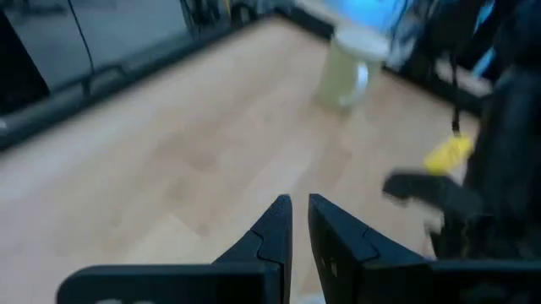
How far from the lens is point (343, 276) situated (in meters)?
0.069

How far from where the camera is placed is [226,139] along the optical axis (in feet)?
1.350

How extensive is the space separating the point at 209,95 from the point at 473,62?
75.4 cm

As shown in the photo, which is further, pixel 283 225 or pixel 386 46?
pixel 386 46

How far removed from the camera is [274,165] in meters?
0.398

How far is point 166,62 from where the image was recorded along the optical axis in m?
0.483

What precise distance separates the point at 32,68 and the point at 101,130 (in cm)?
140.5

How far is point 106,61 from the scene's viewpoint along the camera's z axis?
176.3 centimetres

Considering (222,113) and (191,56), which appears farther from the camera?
(191,56)

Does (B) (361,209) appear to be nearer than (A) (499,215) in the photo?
No

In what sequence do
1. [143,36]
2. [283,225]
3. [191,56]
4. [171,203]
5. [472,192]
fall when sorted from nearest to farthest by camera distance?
[283,225] → [472,192] → [171,203] → [191,56] → [143,36]

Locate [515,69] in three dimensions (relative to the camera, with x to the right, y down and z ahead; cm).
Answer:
(19.1, -6.7, 21.3)

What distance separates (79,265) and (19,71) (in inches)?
60.77

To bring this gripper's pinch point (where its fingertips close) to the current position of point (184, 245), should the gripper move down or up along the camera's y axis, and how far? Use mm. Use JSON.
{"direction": "down", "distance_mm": 81}

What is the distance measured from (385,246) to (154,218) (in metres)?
0.304

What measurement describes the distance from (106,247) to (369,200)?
33.3cm

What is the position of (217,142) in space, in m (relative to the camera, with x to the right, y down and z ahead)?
(-0.082, -0.019, 0.406)

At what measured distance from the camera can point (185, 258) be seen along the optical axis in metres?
0.294

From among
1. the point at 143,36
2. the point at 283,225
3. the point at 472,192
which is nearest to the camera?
the point at 283,225

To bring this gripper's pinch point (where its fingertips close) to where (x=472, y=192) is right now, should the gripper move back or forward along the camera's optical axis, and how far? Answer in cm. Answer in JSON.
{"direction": "forward", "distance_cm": 5.3}

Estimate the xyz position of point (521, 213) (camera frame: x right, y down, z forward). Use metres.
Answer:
(0.161, 0.038, 0.176)

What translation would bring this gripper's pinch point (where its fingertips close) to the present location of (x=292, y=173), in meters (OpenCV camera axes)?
(0.018, 0.008, 0.286)

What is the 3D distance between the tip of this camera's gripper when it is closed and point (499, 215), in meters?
0.154

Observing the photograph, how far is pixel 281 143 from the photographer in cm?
42.9

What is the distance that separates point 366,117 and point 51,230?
488 millimetres

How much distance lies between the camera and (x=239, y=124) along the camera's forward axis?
43.7cm

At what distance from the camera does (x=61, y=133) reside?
14.24 inches
